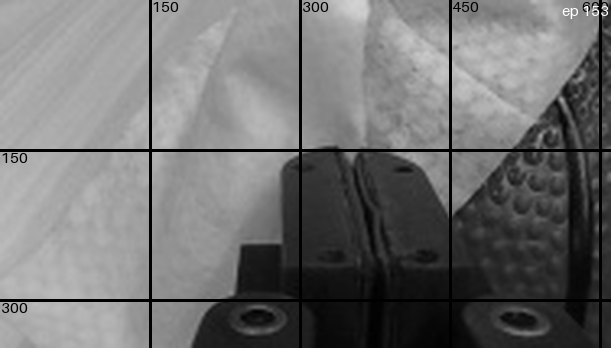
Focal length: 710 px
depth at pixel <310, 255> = 8.1 centimeters.
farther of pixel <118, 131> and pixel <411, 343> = Pixel <118, 131>.
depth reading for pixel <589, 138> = 11.8 centimeters.
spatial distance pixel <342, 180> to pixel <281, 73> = 2.8 centimeters.
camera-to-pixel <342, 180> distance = 10.1 centimeters.
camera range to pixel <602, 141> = 11.9 centimeters.
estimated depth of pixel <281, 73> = 12.0 centimeters.
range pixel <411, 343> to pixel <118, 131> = 18.6 centimeters.
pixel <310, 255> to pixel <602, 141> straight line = 6.4 centimeters.
